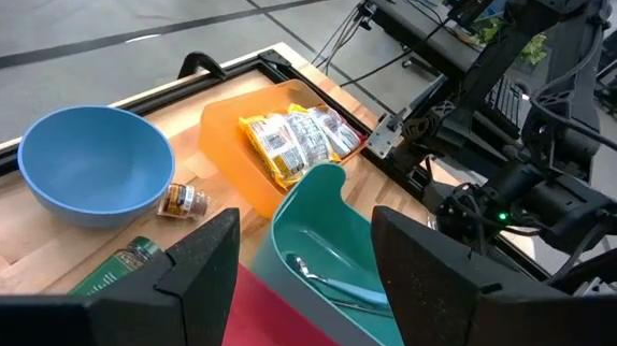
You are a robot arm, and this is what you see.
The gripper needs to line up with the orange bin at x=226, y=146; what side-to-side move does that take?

0.082 meters to the left or so.

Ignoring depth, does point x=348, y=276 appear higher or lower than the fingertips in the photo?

Point x=348, y=276 is lower in the photo.

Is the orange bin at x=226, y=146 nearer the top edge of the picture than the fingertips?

Yes.

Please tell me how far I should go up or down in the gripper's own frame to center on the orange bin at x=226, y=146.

Go 0.095 meters down.

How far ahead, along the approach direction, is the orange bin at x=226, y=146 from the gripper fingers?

Estimated 0.375 meters.

